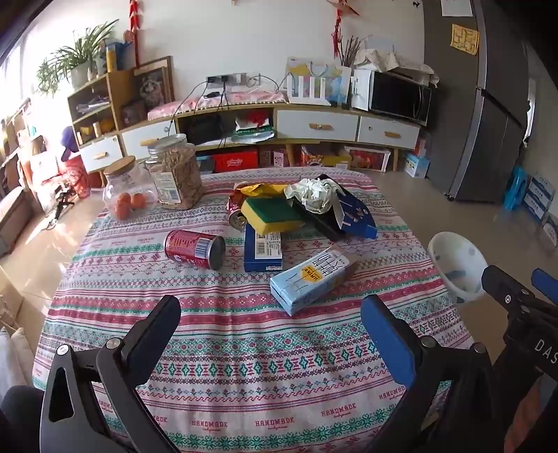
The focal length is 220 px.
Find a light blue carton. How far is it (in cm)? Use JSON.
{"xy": [309, 282], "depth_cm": 27.4}
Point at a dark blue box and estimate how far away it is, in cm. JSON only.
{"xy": [263, 247], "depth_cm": 34.3}
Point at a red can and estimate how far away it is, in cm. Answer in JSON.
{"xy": [194, 249], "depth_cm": 30.5}
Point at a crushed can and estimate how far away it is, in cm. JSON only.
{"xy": [237, 213], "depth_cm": 38.5}
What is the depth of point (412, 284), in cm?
30.6
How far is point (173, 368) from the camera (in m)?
0.216
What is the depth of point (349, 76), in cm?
107.3
